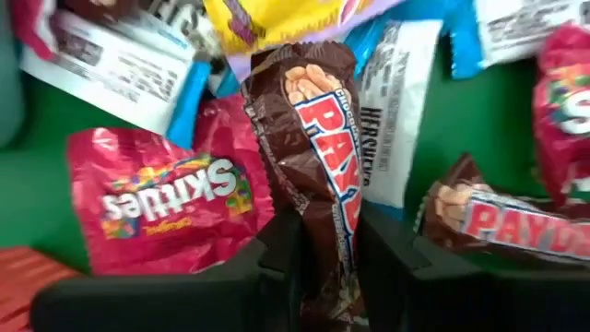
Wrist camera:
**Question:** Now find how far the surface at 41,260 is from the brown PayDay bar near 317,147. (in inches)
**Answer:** Roughly 5.4 inches in a straight line.

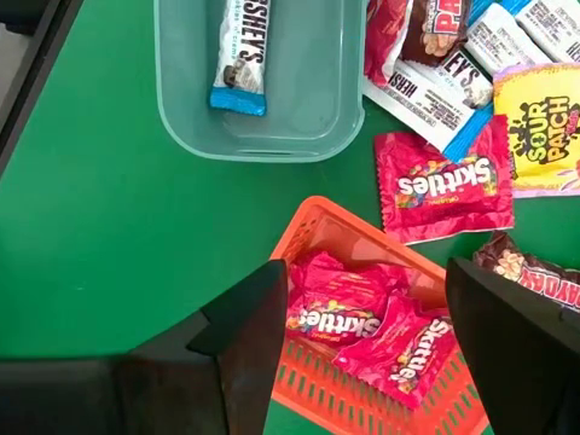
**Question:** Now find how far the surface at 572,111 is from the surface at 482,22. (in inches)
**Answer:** Roughly 2.9 inches in a straight line.

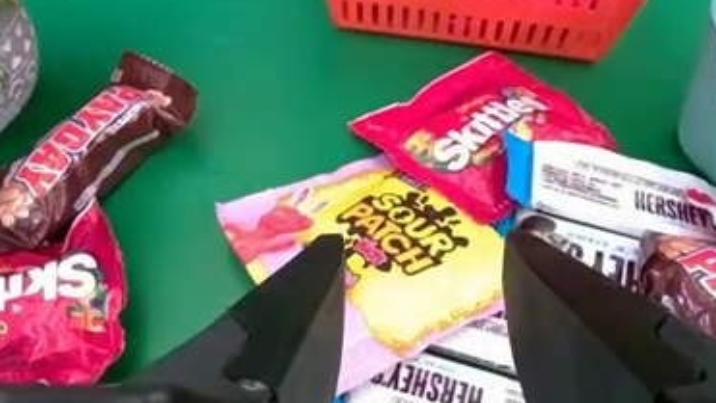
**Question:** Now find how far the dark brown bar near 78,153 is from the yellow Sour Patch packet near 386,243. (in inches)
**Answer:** Roughly 4.4 inches in a straight line.

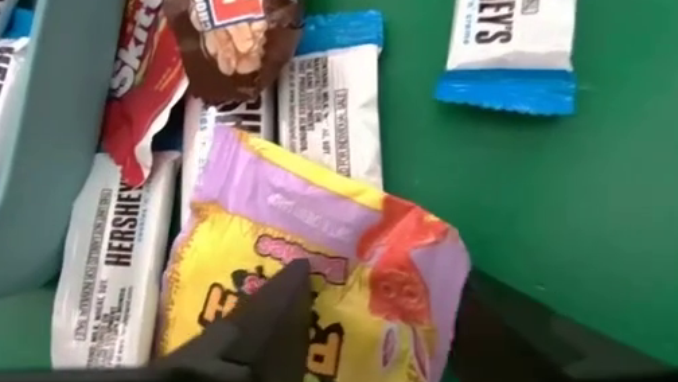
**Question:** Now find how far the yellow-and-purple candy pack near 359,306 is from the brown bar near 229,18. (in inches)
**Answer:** Roughly 3.0 inches in a straight line.

